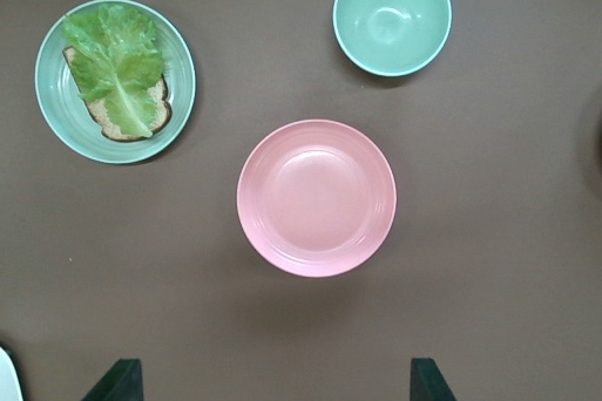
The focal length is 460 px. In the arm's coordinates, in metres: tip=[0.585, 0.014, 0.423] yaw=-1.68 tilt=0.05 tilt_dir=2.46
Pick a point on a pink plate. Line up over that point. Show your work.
Pink plate: at (317, 198)
Spot straight below the gripper: (307, 203)
Gap right in the picture ≈ 0.012 m
Gap up in the picture ≈ 0.006 m
Picture right, in the arm's axes = (cos(yaw), sin(yaw)) = (cos(-1.68), sin(-1.68)) = (-0.109, -0.994)
Picture up, in the arm's axes = (-sin(yaw), cos(yaw)) = (0.994, -0.109)
Move = gap right × picture right + gap up × picture up = 0.012 × (-0.109, -0.994) + 0.006 × (0.994, -0.109) = (0.005, -0.013) m
New position = tip + move = (0.585, 0.014) + (0.005, -0.013) = (0.590, 0.001) m
Distance to move = √(0.005² + (-0.013)²) = 0.014 m
Already lined up (within 0.02 m)? 0.014 < 0.02, so yes
